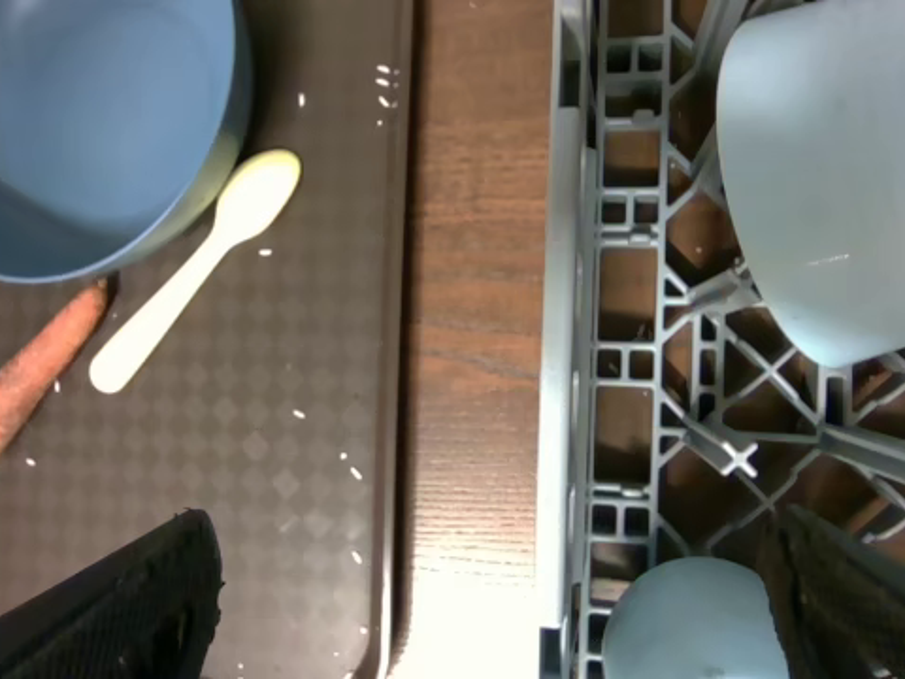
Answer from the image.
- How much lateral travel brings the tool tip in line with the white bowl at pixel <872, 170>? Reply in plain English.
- To line the gripper up with the white bowl at pixel <872, 170>, it needs to move 97 millimeters to the right.
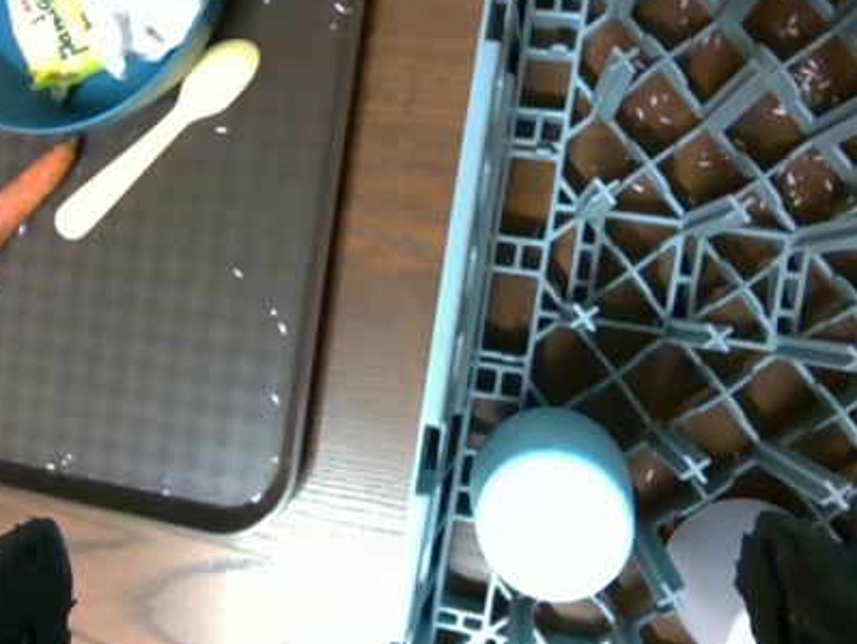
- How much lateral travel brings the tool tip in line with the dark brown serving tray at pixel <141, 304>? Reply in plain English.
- To line the gripper up with the dark brown serving tray at pixel <141, 304>, it needs to move 152 millimeters to the left.
